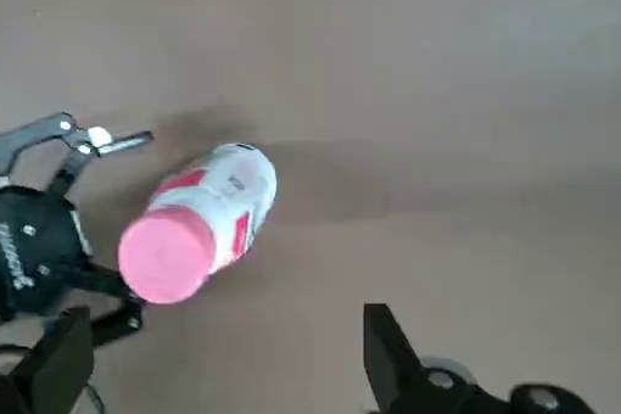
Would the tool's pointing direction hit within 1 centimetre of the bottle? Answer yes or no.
no
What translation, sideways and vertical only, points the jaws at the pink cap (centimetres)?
left: 3.0 centimetres / up: 0.6 centimetres
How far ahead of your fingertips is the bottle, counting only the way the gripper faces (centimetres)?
about 6.1 centimetres
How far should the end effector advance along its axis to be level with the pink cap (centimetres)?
about 4.5 centimetres
